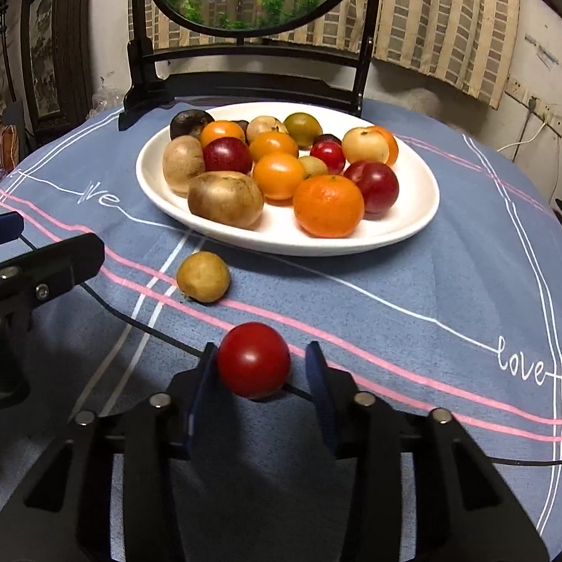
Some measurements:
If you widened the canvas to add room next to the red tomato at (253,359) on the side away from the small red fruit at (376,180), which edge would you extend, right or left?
left
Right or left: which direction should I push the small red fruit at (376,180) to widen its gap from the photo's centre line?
right
